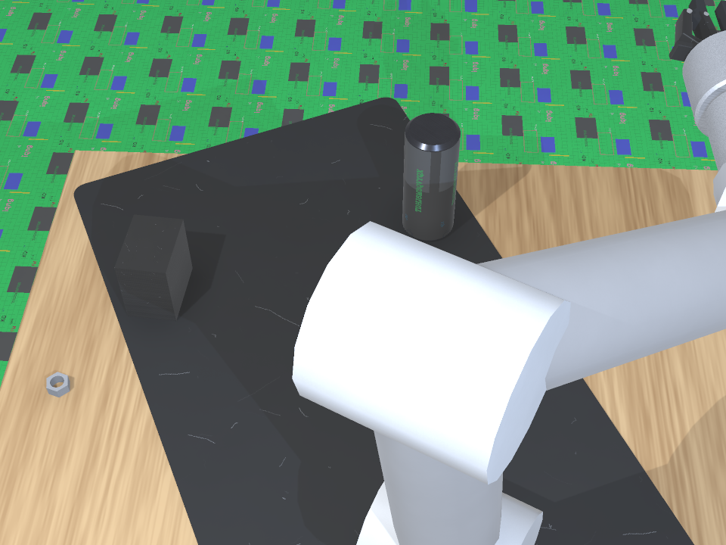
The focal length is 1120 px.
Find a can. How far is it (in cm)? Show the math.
Position in the image: (430, 175)
Edge pixels: (404, 175), (457, 177)
Size in the image = sqrt((457 - 404)**2 + (177 - 175)**2) = 53 px
Actual size ~ 5.1 cm
Distance = focal length * actual size / size in the image = 1120 * 5.1 / 53 = 107.8 cm
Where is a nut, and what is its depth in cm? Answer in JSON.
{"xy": [55, 380], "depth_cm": 103.5}
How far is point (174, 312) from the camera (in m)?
1.07
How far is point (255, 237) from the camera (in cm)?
115.1
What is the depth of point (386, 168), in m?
1.22
